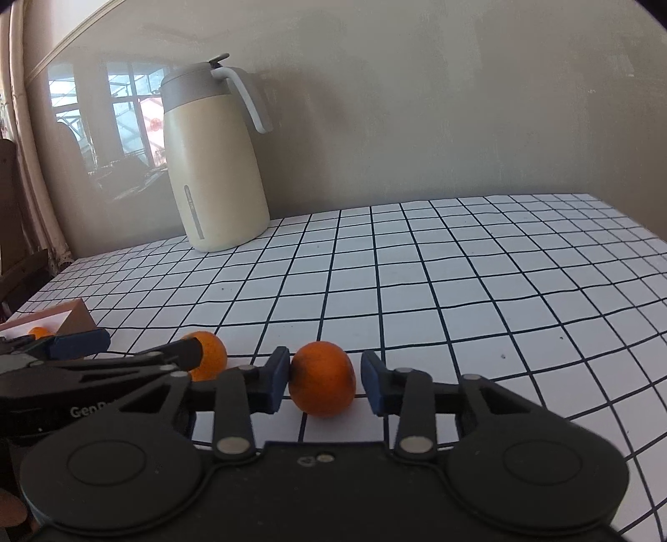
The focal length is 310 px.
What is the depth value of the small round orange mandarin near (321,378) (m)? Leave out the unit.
0.128
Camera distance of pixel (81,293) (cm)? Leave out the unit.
40.1
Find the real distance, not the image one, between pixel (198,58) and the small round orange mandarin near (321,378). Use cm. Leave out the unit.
55.0
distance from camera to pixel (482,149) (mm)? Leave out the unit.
430
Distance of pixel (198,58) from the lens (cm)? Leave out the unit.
39.8
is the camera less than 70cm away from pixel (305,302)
yes
